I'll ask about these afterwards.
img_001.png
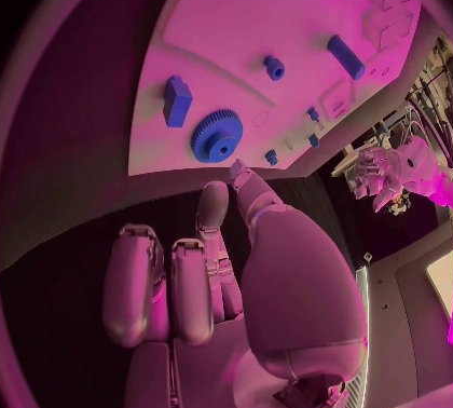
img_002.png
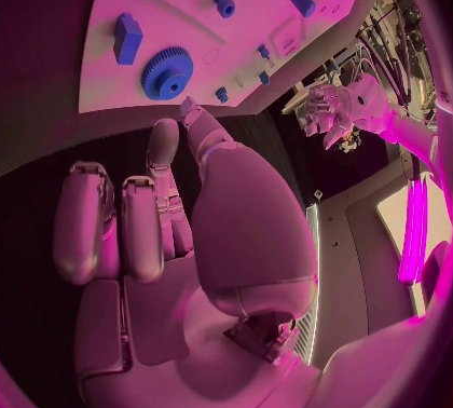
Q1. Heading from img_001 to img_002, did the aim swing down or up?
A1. down

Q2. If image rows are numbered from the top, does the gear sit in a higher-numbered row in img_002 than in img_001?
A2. no

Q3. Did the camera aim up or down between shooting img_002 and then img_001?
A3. up

